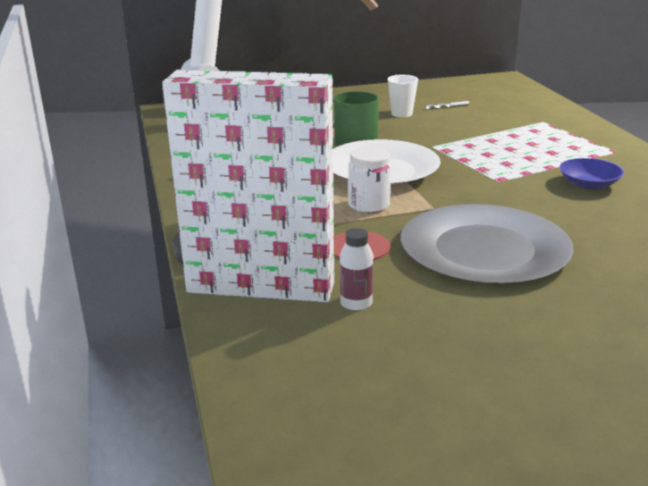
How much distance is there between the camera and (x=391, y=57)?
2.015 m

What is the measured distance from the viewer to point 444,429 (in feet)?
2.754

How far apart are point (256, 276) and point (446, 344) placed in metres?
0.274

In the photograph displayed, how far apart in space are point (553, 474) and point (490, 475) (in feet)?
0.208

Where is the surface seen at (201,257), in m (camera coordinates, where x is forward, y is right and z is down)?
(1.069, -0.167, 0.020)

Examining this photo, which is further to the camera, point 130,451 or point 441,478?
point 130,451

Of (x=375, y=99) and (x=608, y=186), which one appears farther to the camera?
(x=375, y=99)

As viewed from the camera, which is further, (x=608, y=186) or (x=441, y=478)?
(x=608, y=186)

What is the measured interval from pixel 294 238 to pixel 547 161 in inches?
27.28

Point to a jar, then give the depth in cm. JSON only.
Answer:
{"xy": [369, 180], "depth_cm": 128.1}

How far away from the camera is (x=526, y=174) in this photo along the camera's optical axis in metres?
1.458

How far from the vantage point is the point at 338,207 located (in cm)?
133.7

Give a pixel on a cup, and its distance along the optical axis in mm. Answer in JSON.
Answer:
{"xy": [402, 95], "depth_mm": 1733}

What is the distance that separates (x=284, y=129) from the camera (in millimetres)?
964

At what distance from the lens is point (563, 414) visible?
33.74 inches

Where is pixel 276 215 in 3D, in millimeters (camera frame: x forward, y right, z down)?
(1021, -62, -36)

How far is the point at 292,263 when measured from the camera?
1.051 metres

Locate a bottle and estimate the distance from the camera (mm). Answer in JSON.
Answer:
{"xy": [356, 271], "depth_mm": 1025}

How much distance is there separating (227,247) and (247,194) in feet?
0.281

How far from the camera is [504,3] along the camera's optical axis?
2.028 metres

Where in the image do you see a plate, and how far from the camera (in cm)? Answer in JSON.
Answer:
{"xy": [486, 243], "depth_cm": 120.9}
